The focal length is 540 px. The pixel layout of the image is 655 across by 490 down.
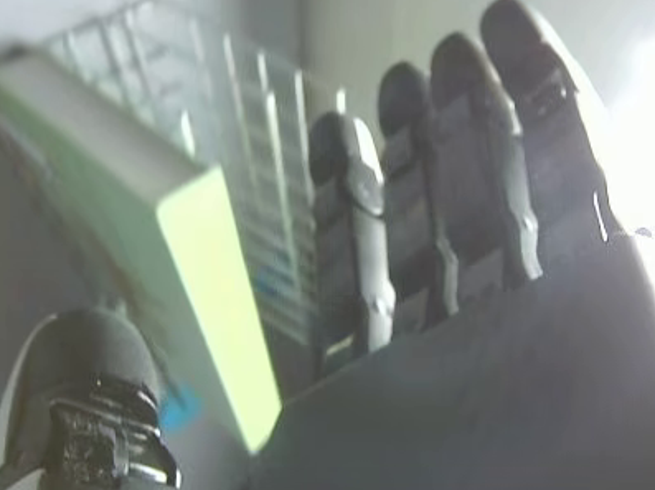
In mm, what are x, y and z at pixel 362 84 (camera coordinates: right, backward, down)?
(31, -482, -142)

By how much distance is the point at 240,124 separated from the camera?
446 mm

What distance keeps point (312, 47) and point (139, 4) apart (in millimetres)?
162

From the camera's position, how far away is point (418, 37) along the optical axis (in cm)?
42.5

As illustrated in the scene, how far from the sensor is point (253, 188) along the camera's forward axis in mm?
484

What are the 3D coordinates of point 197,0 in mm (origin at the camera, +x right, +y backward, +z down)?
(-87, -385, -166)

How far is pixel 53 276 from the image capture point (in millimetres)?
408

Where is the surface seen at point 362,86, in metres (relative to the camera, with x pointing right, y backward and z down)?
(0.031, -0.483, -0.141)

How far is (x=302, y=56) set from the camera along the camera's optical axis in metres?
0.491

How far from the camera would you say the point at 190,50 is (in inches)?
15.68

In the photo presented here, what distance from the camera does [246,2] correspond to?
41.6 cm

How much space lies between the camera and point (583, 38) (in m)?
0.362

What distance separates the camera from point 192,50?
39.8 centimetres
